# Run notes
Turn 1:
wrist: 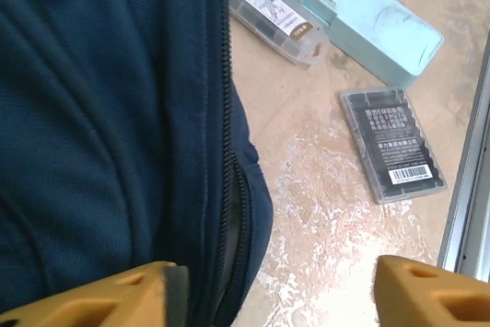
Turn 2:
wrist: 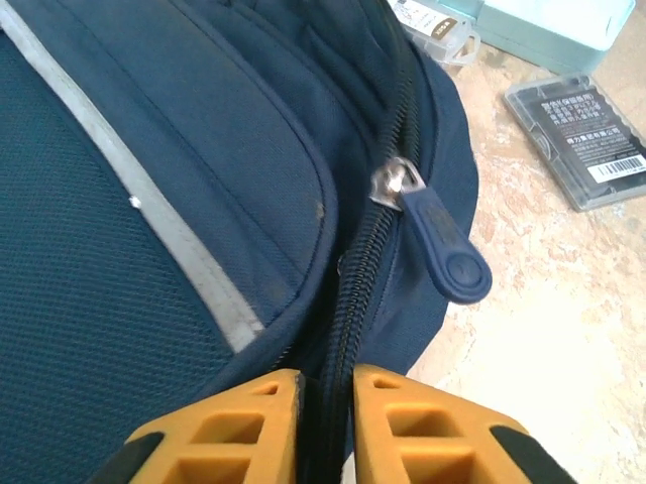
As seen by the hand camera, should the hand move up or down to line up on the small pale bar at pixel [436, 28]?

up

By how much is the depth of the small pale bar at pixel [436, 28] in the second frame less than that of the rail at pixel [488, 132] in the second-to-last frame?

5.8 centimeters

